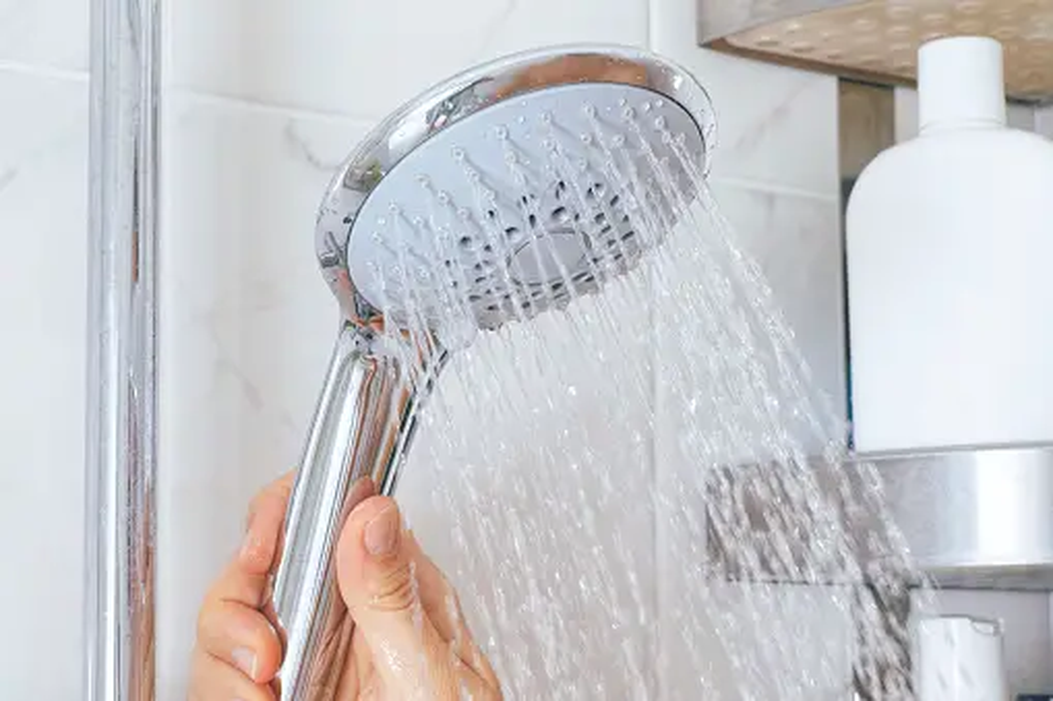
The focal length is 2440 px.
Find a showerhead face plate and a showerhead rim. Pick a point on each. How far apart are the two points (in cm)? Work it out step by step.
Showerhead face plate: at (514, 189), depth: about 66.0 cm
Showerhead rim: at (466, 106), depth: about 64.5 cm
Gap in the image plane: about 2.4 cm
Depth gap = 66.0 - 64.5 = 1.5 cm
Distance = sqrt(gap in the image plane^2 + depth gap^2) = sqrt(2.4^2 + 1.5^2) = 2.8 cm
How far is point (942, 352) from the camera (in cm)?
86.5
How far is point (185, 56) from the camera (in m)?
0.828
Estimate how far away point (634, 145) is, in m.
0.670
